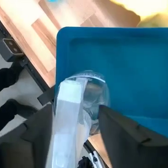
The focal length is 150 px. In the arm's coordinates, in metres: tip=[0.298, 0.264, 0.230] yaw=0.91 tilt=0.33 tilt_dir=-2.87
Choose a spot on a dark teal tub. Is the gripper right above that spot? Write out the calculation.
Dark teal tub: at (127, 74)
Spot straight below the gripper: (76, 110)
Error right in the picture ≈ 0.068 m
Error up in the picture ≈ 0.004 m
Picture right, in the arm's axes = (cos(yaw), sin(yaw)) = (cos(0.91), sin(0.91)) = (0.614, 0.790)
Picture up, in the arm's axes = (-sin(yaw), cos(yaw)) = (-0.790, 0.614)
Move = error right × picture right + error up × picture up = 0.068 × (0.614, 0.790) + 0.004 × (-0.790, 0.614) = (0.039, 0.056) m
Goal = tip + move = (0.298, 0.264) + (0.039, 0.056) = (0.337, 0.320) m
Distance to move = √(0.039² + 0.056²) = 0.068 m
Lined up (within 0.02 m)? 0.068 ≥ 0.02, so no
